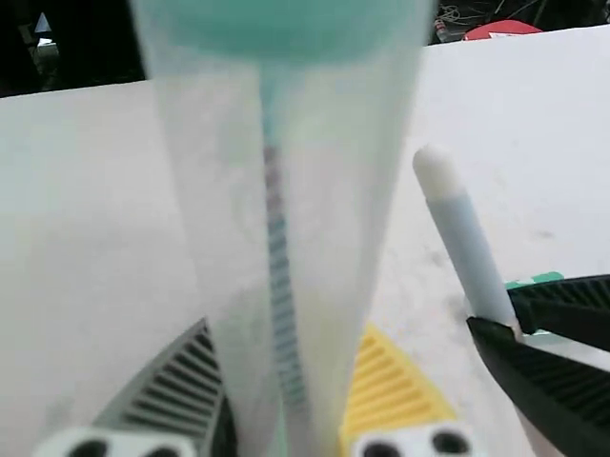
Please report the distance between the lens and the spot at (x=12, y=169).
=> ~12.8 inches
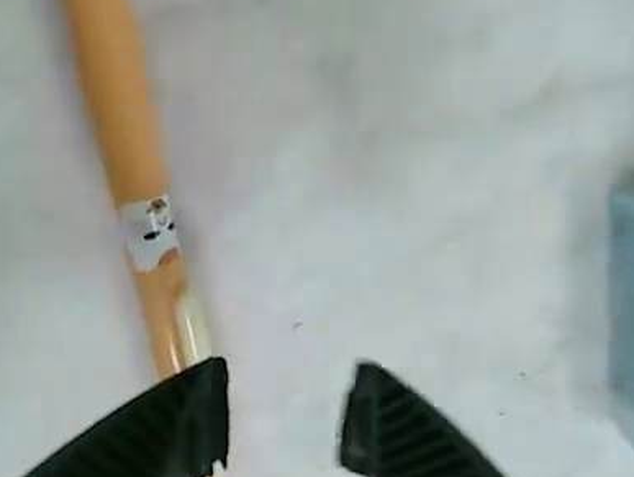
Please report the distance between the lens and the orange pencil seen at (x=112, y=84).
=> ~5.3 inches
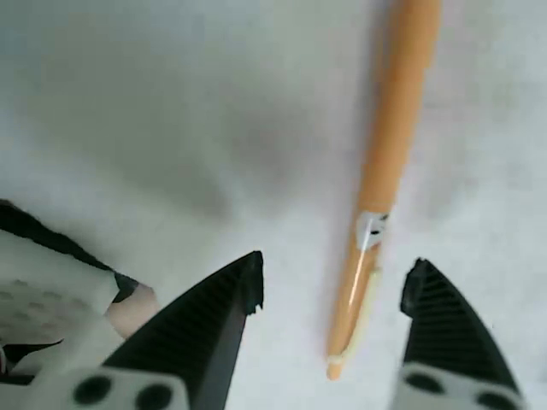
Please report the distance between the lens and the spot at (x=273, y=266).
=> ~6.0 inches
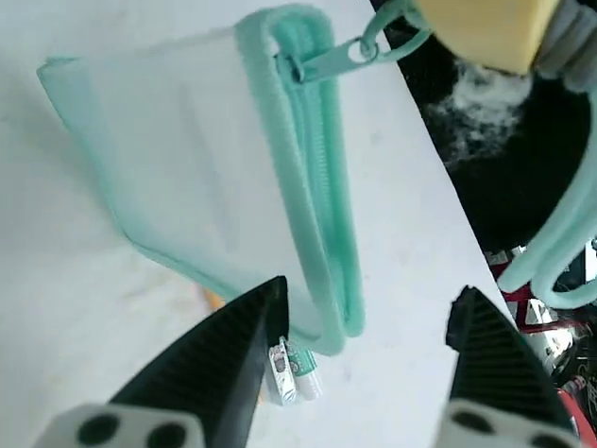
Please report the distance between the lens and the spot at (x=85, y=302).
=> ~10.8 inches
